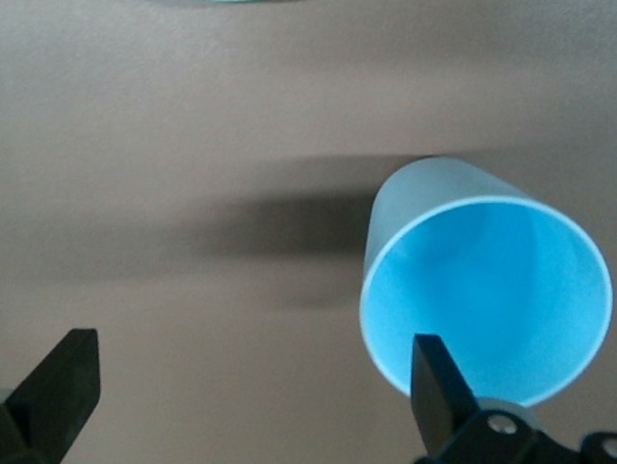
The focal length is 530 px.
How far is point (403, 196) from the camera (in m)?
0.194
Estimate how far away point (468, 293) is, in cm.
22.6
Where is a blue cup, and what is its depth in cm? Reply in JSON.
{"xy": [472, 264], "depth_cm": 23.7}
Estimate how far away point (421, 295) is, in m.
0.230
